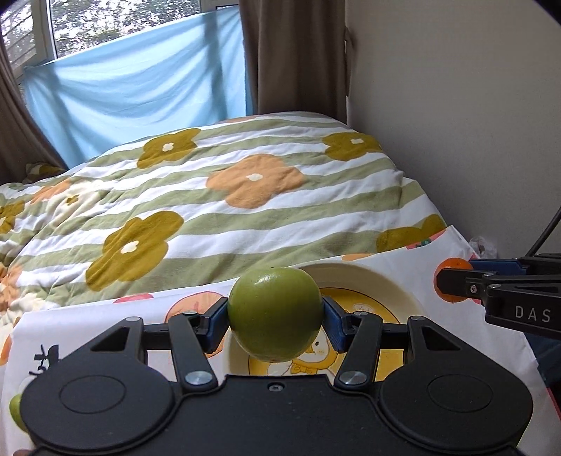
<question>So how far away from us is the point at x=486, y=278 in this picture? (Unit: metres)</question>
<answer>It's about 0.106 metres away.</answer>
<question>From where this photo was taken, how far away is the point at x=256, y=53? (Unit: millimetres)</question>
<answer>1056 millimetres, roughly.</answer>
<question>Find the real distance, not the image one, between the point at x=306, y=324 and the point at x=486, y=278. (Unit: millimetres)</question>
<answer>The distance is about 102 millimetres.</answer>
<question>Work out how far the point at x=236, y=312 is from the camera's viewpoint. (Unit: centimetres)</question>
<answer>It's about 12.7 centimetres away.</answer>
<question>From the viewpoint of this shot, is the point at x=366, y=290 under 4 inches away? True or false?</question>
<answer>False</answer>
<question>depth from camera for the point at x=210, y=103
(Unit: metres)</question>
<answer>The camera is 1.276 metres from the point at x=210, y=103.</answer>
